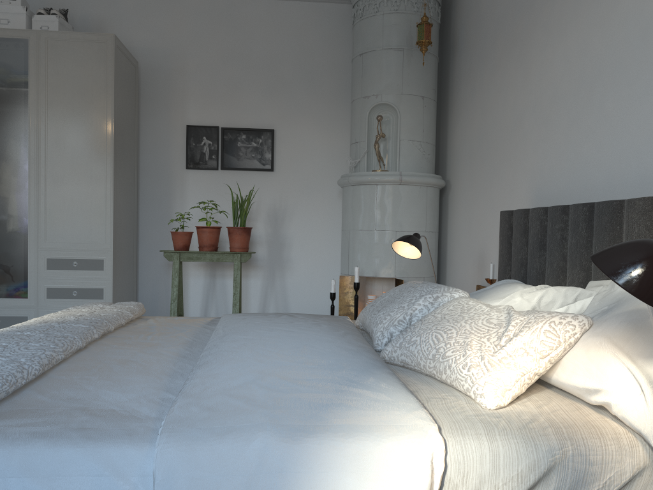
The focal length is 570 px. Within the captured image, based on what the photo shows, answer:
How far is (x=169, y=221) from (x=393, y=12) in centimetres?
227

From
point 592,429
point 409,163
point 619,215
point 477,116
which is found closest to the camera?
point 592,429

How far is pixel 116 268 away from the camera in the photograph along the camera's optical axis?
12.5ft

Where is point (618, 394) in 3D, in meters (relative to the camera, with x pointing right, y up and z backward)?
(0.63, -0.30, -1.21)

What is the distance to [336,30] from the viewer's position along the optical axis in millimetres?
4500

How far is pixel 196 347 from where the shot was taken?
5.93 feet

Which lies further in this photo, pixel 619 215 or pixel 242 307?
pixel 242 307

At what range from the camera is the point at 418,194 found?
12.6ft

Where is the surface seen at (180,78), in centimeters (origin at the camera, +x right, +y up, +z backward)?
(-114, 138, -442)

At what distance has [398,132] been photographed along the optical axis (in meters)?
3.84

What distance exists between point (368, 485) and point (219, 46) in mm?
4086

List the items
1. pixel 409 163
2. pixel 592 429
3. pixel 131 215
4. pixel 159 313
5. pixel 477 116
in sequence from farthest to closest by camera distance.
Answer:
pixel 159 313 → pixel 131 215 → pixel 409 163 → pixel 477 116 → pixel 592 429

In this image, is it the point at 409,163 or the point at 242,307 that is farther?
the point at 242,307

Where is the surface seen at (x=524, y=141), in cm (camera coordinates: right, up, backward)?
(100, 58, -286)

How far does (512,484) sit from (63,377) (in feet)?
3.46

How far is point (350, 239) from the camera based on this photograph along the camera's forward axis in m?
3.97

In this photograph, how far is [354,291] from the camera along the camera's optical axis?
3.93 meters

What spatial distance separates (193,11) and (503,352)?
3995 mm

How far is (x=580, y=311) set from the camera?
5.77 ft

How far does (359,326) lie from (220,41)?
3046 millimetres

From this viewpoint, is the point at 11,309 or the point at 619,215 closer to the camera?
the point at 619,215

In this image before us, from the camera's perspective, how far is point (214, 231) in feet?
13.0

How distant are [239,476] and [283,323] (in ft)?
2.86
